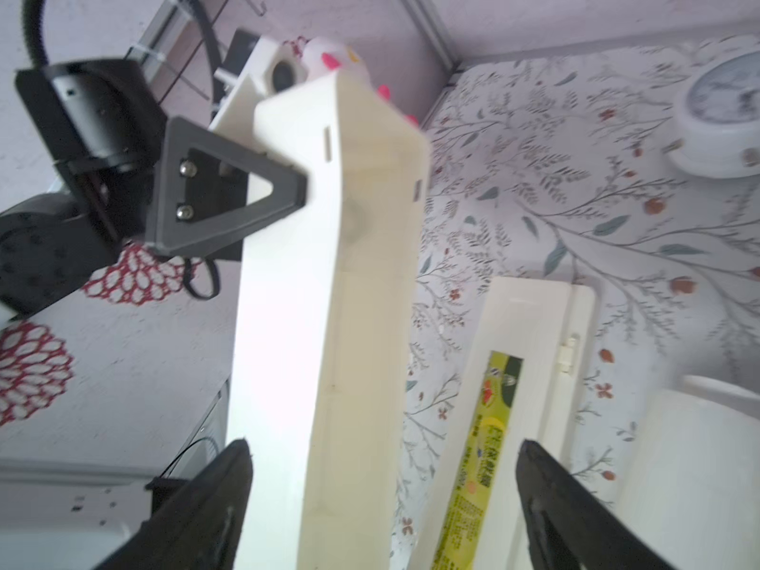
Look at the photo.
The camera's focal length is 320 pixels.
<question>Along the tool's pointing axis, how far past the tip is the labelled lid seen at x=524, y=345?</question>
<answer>Around 160 millimeters forward.</answer>
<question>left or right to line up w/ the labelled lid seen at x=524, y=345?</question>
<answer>Confirmed: right.</answer>
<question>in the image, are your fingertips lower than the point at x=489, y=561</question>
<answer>No.</answer>
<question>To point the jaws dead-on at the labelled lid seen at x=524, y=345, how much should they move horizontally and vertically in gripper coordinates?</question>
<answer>It's 119 millimeters right and 81 millimeters down.</answer>
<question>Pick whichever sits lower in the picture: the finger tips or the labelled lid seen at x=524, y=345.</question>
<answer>In the picture, the finger tips appear lower than the labelled lid seen at x=524, y=345.</answer>
